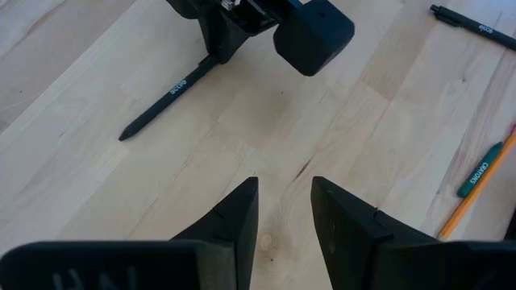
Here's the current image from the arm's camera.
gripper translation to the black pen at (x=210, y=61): Left by 6.1 centimetres, up by 4.7 centimetres, forward by 17.9 centimetres
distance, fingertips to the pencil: 30.7 centimetres
